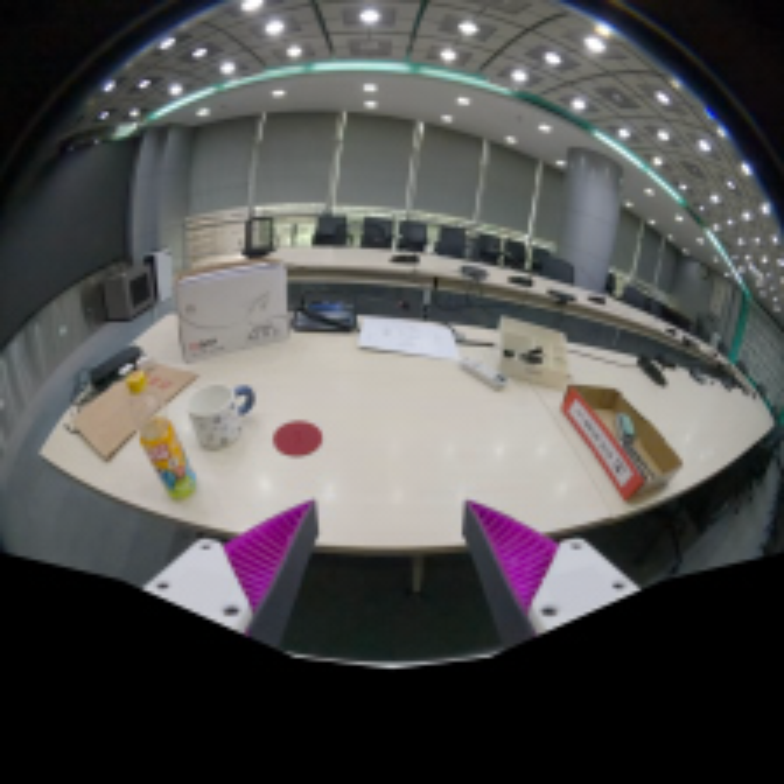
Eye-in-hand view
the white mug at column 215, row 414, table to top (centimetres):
8
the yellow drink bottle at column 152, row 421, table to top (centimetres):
21
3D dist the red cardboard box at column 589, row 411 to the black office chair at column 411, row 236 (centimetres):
488
